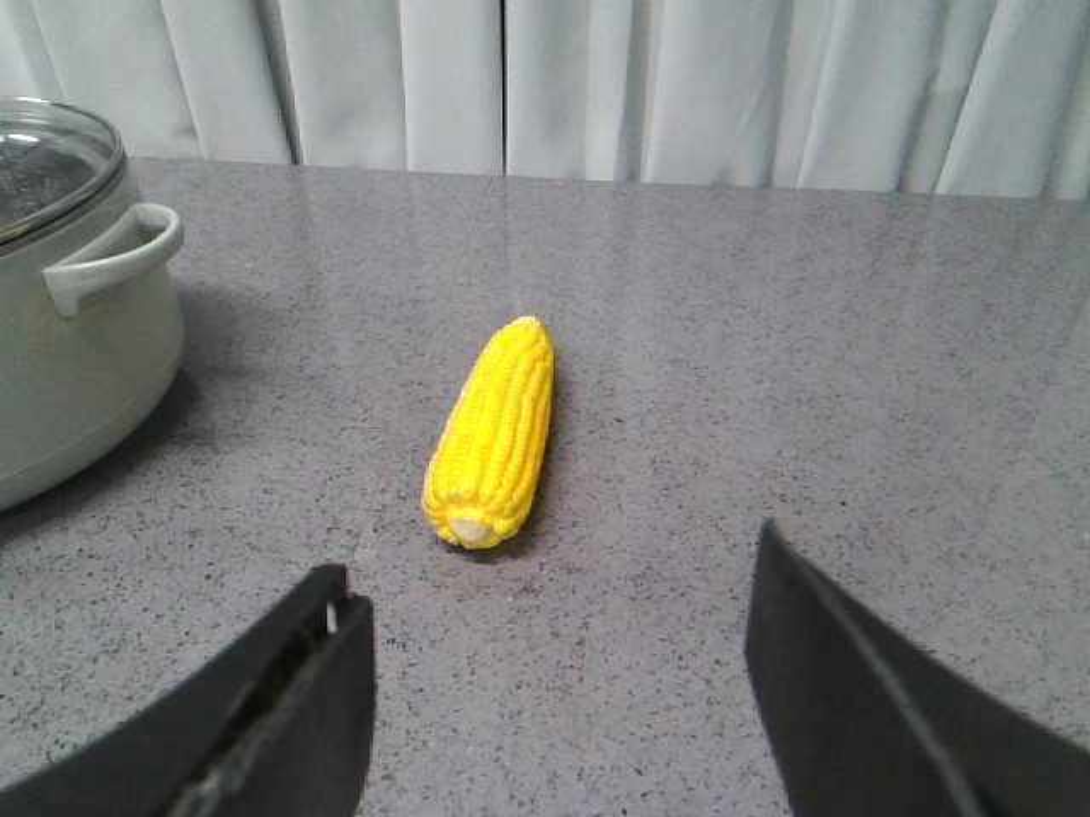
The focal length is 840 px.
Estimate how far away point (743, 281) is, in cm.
61.8
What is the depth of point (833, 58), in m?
0.687
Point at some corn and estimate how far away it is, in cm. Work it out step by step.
Position in the image: (486, 460)
Edges: (451, 416), (544, 447)
Apparent size = √((544 - 451)² + (447 - 416)²) = 98 px
Actual size ≈ 4.9 cm
Depth = focal length · actual size / apparent size = 840 · 4.9 / 98 = 42.0 cm
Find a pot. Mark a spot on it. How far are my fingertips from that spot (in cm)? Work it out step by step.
Where the fingertips would meet: at (561, 618), depth ≈ 11.7 cm
Pot: at (89, 302), depth ≈ 38.2 cm
Forward = object depth - fingertip depth = 38.2 - 11.7 = 26.5 cm
Right of the fingertips ≈ -20.7 cm
Down from the fingertips ≈ -7.1 cm
Straight-line distance = √(forward² + right² + down²) = √(26.5² + (-20.7)² + (-7.1)²) = 34.4 cm
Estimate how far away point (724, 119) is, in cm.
73.0
